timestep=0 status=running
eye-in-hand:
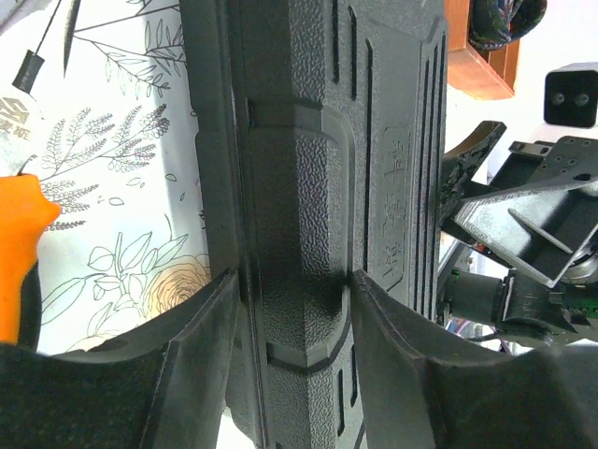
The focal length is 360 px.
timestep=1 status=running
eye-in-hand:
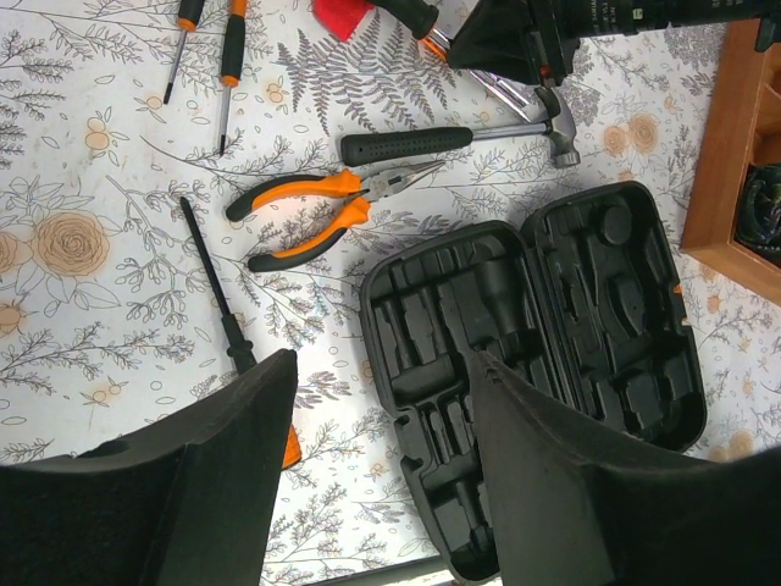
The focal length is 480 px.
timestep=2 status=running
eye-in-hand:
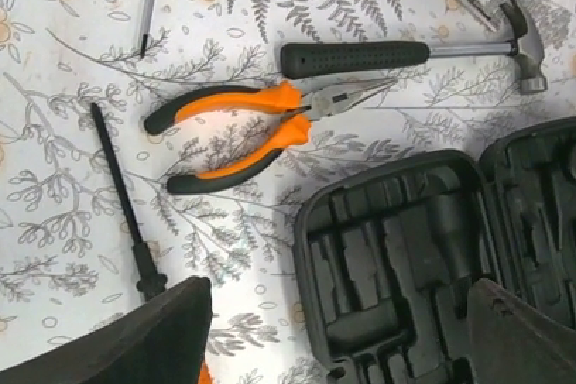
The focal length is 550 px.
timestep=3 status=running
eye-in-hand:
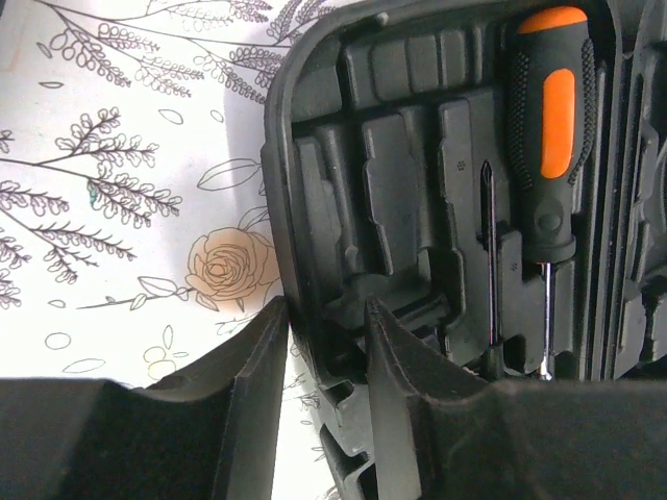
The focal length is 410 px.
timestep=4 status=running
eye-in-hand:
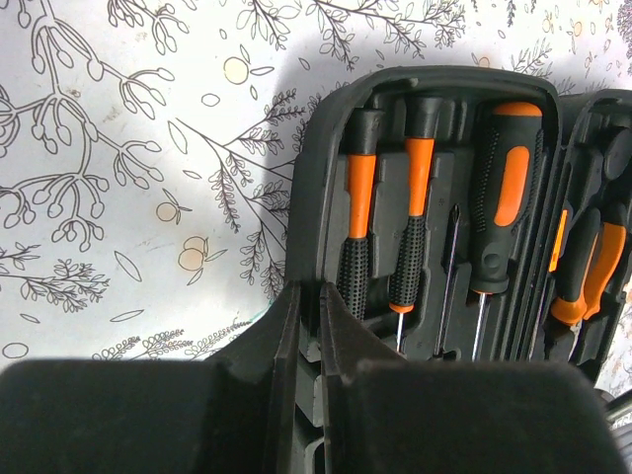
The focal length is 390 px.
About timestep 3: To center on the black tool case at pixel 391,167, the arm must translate right.
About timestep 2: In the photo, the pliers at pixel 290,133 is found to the left of the gripper.
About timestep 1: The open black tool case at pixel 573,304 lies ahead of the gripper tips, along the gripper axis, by 7 inches.
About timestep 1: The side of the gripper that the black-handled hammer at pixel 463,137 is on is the right.
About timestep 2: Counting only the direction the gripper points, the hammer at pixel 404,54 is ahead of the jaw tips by 10 inches.
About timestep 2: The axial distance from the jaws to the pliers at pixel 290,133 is 7 inches.
